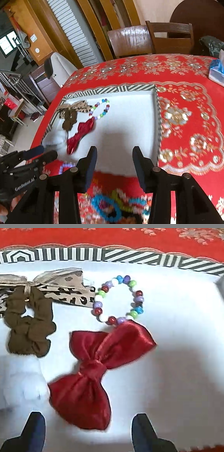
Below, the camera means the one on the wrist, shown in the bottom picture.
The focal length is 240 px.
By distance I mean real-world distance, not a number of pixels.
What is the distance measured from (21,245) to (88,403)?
0.879ft

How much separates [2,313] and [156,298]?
0.589 feet

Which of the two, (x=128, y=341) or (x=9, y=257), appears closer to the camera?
(x=128, y=341)

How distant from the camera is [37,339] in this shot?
0.685 feet

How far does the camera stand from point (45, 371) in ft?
0.710

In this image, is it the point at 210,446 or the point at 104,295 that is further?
the point at 104,295

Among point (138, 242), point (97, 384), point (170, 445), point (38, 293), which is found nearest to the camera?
point (170, 445)

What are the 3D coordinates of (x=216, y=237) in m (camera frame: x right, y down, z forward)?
(0.216, -0.212, 0.423)

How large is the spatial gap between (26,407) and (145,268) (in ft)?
0.721

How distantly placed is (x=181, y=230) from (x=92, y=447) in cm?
40.0

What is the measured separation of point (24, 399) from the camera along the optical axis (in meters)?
0.175

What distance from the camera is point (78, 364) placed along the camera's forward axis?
0.738 ft

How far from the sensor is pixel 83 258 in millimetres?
281

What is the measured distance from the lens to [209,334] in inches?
10.58

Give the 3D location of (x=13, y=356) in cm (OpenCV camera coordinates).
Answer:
(-8.3, 1.3, 18.8)

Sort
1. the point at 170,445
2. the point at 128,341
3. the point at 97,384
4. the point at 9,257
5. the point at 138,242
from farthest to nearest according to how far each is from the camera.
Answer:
the point at 138,242 > the point at 9,257 > the point at 128,341 > the point at 97,384 > the point at 170,445

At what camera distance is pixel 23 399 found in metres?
0.174

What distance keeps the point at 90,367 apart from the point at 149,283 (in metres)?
0.152

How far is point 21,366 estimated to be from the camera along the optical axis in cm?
18.4

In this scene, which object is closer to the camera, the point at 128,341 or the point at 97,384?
the point at 97,384

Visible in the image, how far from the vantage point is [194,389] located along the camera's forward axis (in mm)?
226

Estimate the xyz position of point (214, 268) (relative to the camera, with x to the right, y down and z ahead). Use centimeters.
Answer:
(14.3, -10.1, 30.0)

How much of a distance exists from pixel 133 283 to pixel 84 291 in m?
0.064
